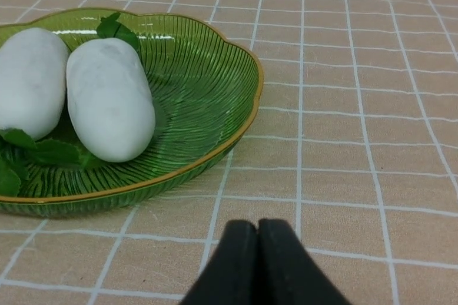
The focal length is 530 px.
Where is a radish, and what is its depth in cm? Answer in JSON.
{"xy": [109, 96], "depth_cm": 32.9}
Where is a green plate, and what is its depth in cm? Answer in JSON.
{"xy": [203, 69], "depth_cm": 42.9}
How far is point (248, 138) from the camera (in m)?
0.376
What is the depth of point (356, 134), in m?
0.384
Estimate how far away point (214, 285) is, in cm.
8.0
